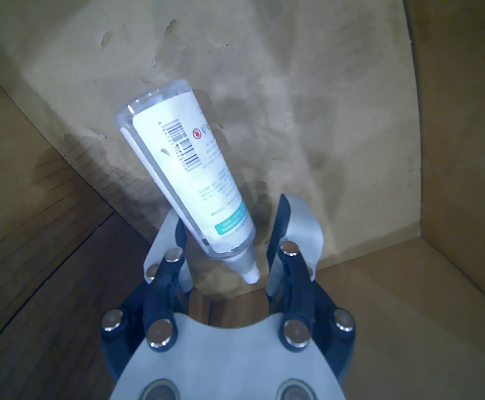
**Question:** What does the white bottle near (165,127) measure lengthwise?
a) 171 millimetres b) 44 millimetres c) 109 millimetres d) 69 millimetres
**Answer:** c) 109 millimetres

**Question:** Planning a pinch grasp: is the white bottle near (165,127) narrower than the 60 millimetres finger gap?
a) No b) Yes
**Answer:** b) Yes

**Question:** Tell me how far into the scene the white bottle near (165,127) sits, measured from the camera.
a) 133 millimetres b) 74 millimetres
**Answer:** b) 74 millimetres

